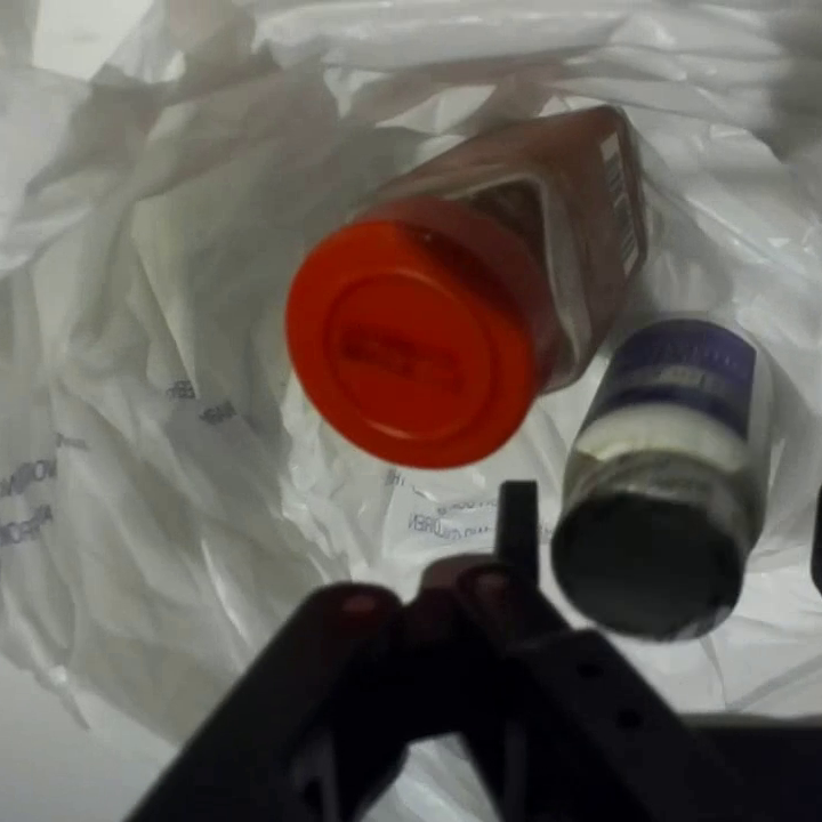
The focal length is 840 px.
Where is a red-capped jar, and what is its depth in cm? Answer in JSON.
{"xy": [456, 298], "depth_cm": 12.8}
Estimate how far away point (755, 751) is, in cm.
9.1
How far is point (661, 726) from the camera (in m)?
0.09
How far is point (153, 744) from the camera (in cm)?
23.3
